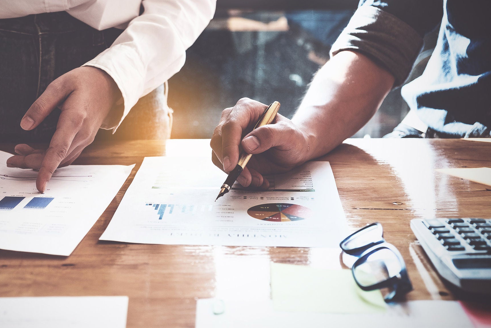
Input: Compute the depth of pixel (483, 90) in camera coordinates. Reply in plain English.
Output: From the lens, pixel (483, 90) is about 649 mm away.
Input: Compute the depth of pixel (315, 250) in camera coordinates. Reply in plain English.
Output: From the lens, pixel (315, 250) is about 374 mm away.
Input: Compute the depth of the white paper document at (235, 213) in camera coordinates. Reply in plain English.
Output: From the lens, the white paper document at (235, 213) is about 439 mm away.
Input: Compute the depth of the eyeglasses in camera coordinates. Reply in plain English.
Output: From the lens, the eyeglasses is about 353 mm away.
